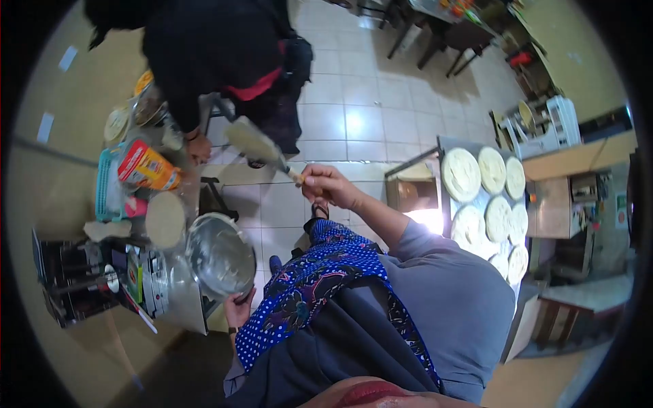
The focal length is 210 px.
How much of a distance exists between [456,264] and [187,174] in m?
0.786

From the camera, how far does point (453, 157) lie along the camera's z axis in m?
0.658

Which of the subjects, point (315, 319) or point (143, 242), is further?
point (143, 242)

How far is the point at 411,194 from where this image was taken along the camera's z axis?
1.360 meters

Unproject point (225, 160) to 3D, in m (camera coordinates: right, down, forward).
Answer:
(-0.735, -0.300, 1.377)

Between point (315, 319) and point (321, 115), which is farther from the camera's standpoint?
point (321, 115)

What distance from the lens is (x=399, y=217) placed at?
0.399 meters

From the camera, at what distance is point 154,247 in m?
0.583

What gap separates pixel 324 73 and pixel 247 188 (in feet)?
3.829

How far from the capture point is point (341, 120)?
1493mm

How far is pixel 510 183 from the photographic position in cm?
69.8

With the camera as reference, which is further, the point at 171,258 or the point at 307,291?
the point at 171,258

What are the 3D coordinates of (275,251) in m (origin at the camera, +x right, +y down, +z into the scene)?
(-0.342, 0.340, 1.367)

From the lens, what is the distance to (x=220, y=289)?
21.94 inches

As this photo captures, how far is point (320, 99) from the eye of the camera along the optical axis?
150.6cm

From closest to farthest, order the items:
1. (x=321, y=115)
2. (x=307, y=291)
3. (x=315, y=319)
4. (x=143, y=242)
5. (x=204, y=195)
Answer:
(x=315, y=319) → (x=307, y=291) → (x=143, y=242) → (x=204, y=195) → (x=321, y=115)

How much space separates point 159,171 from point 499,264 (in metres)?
1.395

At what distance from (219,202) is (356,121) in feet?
3.826

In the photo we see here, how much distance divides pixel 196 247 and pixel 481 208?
3.507 ft

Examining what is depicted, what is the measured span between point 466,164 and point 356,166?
2.909ft

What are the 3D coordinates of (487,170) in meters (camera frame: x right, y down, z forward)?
(0.677, -0.128, 0.677)

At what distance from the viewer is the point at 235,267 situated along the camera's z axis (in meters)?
0.600

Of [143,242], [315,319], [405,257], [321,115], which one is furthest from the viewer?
[321,115]
